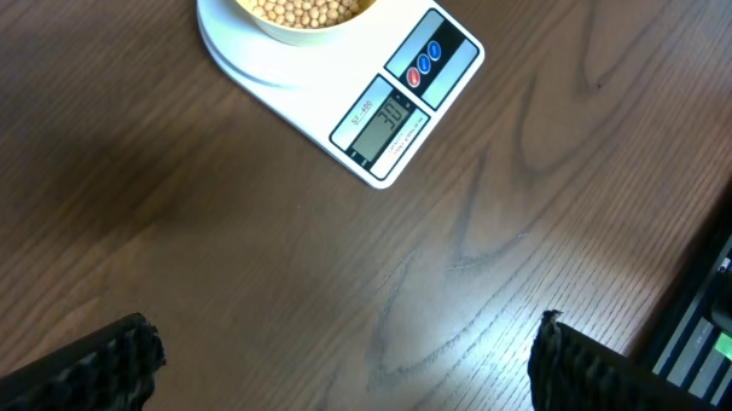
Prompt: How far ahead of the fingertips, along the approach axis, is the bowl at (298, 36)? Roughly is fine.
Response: 21cm

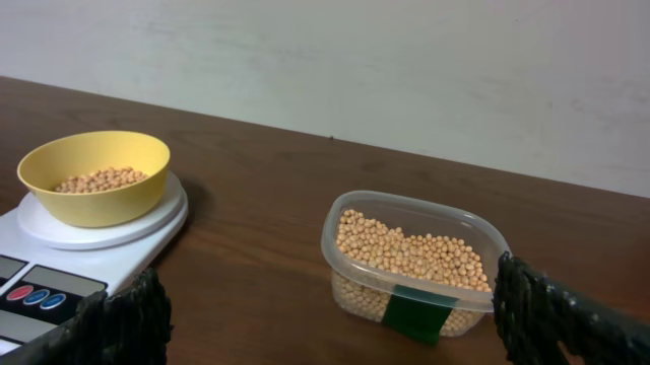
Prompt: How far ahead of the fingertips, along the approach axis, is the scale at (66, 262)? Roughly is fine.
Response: 15cm

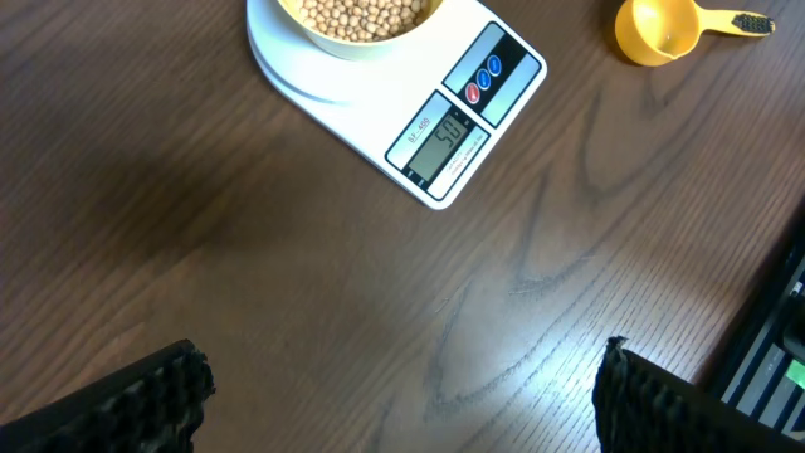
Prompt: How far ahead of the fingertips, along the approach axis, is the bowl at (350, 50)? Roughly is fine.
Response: 21cm

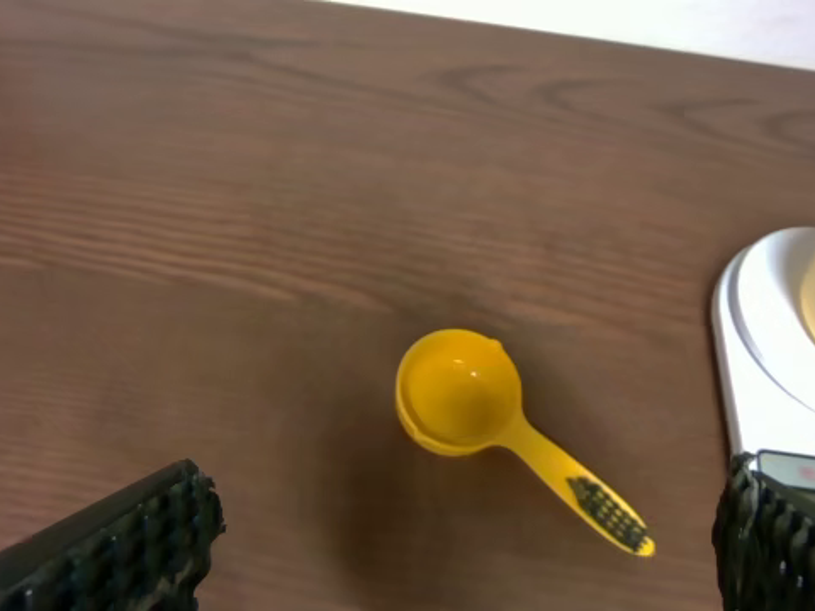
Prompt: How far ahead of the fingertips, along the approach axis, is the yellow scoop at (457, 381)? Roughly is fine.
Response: 18cm

